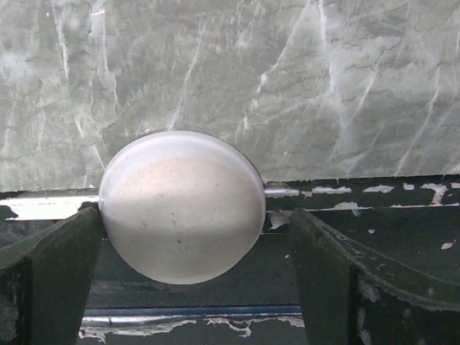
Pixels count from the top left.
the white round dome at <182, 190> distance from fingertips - 23 mm
